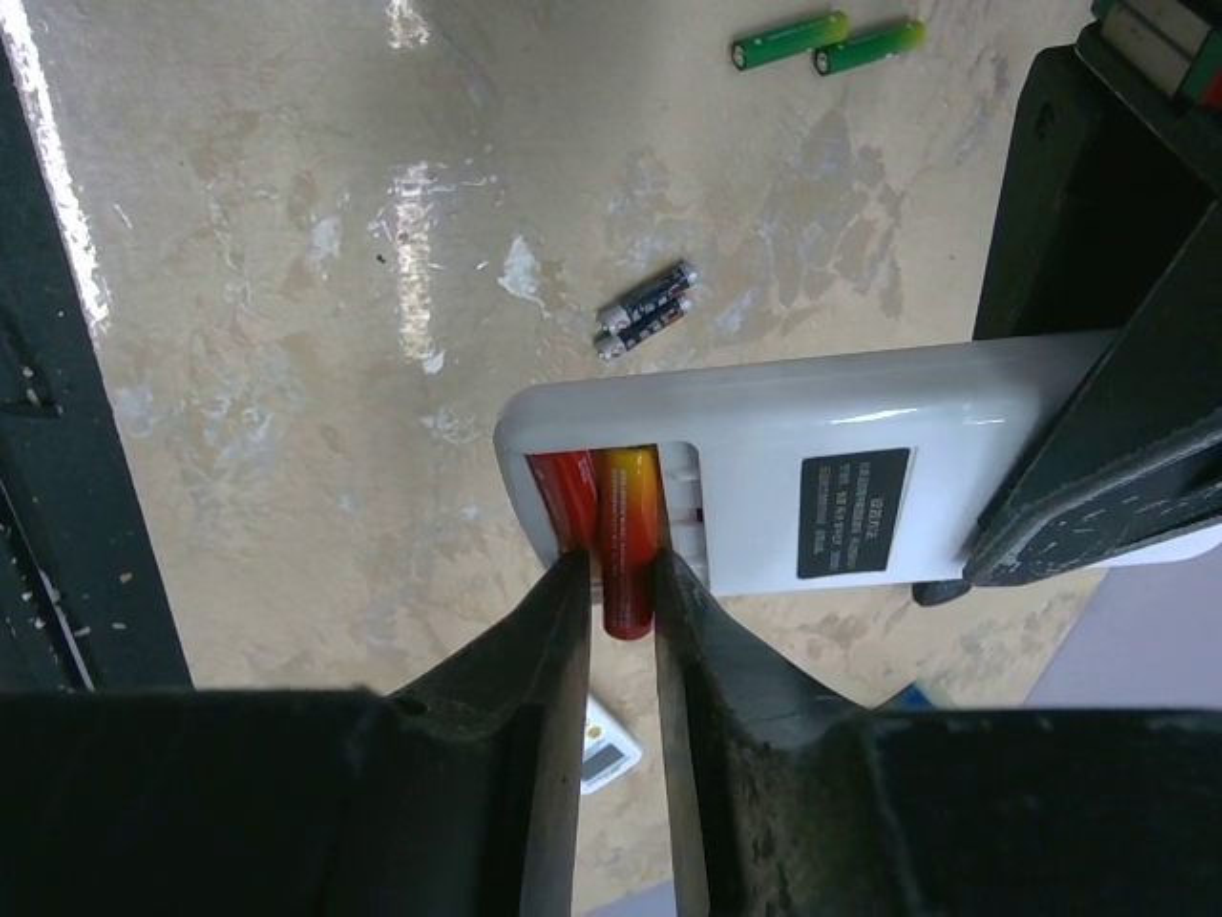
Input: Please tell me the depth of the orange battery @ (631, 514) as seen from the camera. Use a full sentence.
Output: The z-distance from the camera to the orange battery @ (631, 514) is 0.130 meters.
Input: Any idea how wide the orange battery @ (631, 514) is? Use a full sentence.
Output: The width across the orange battery @ (631, 514) works out to 0.011 meters.
